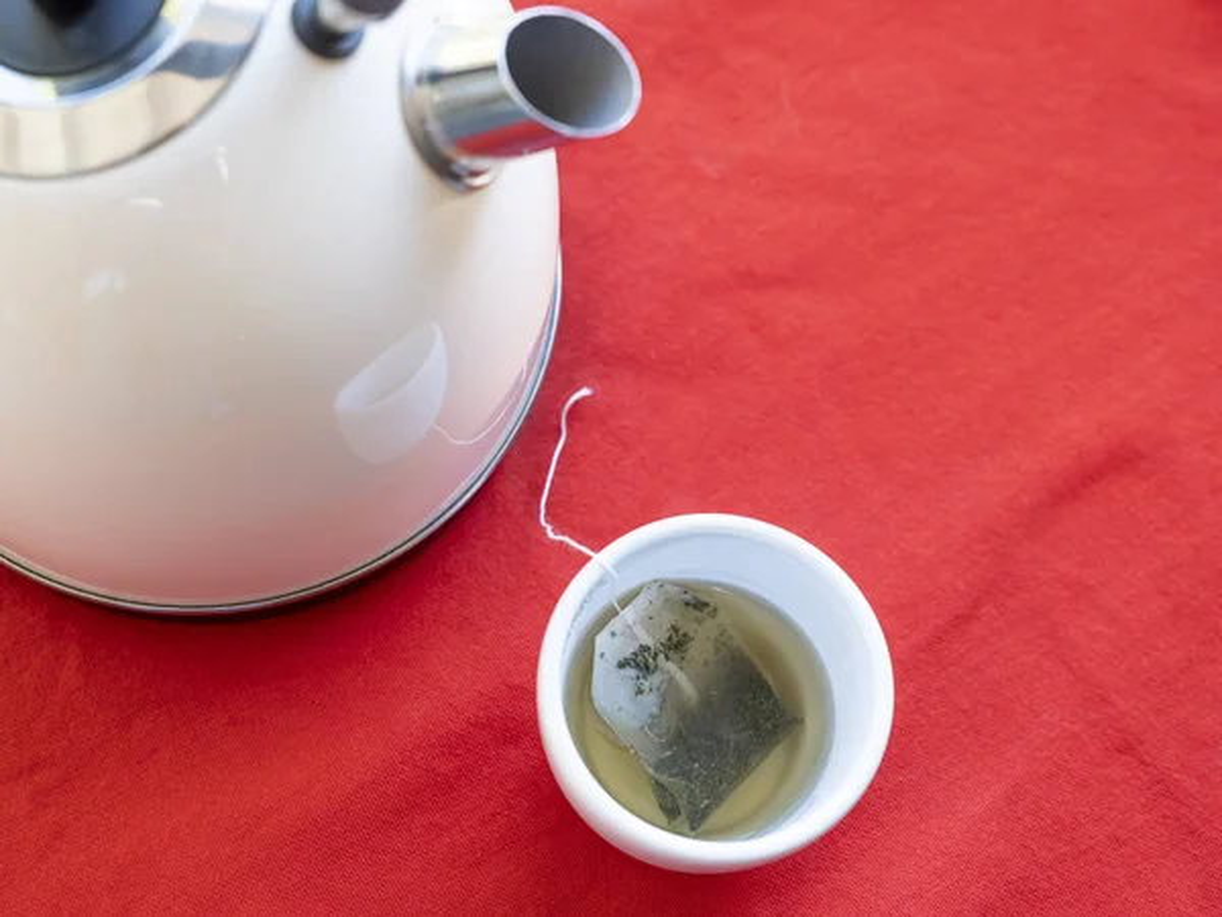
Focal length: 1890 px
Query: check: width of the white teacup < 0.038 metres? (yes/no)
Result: no
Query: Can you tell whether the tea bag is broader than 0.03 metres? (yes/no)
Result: yes
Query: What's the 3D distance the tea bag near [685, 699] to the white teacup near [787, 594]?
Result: 0.039 metres
